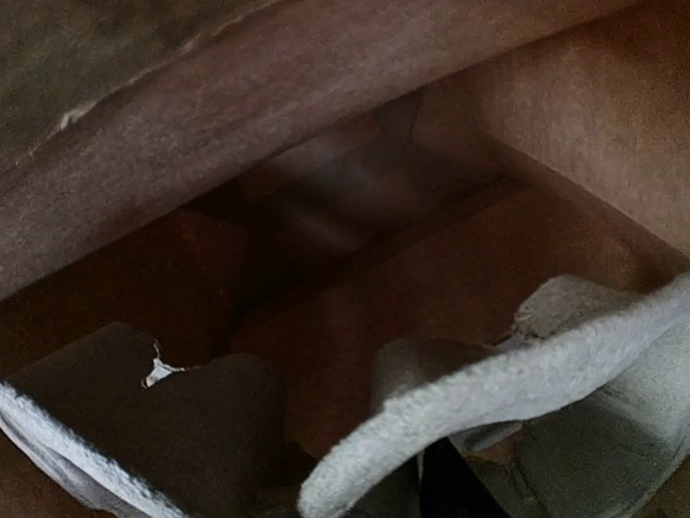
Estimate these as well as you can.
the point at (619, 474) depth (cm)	9
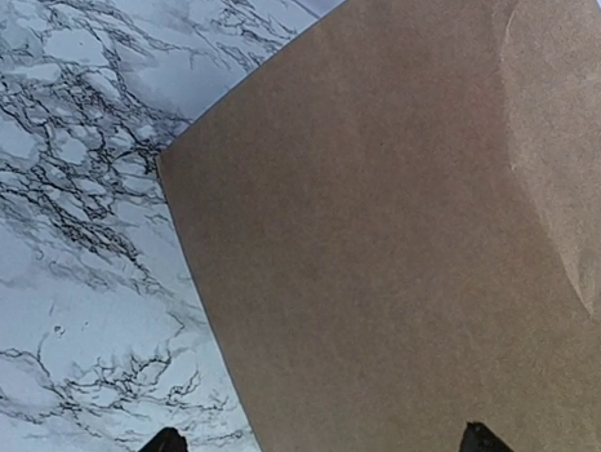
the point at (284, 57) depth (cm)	24
